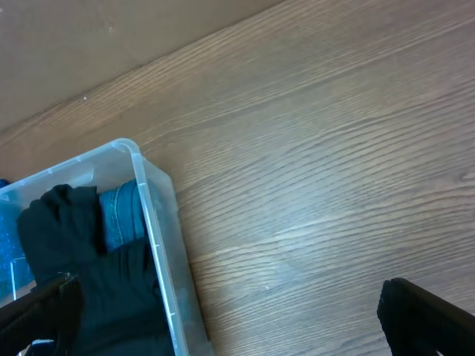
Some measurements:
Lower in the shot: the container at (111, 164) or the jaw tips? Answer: The jaw tips are lower in the shot.
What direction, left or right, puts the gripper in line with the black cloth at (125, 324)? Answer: I'm going with left.
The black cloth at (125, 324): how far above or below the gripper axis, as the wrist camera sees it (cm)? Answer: 27.1 cm down in the tool frame.
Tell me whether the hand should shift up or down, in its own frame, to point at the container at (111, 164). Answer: For pointing at the container at (111, 164), the required vertical shift in the gripper's frame is down.
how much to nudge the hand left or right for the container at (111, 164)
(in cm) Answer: Approximately 17.6 cm to the left.
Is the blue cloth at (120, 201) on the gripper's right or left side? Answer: My answer: left.
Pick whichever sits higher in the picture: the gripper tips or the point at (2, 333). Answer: The gripper tips are higher in the picture.
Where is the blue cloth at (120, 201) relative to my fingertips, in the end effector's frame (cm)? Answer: The gripper should go 16.5 cm to the left, 15.7 cm down and 34.0 cm forward.
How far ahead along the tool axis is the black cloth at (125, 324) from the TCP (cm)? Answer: Something like 22.0 cm.
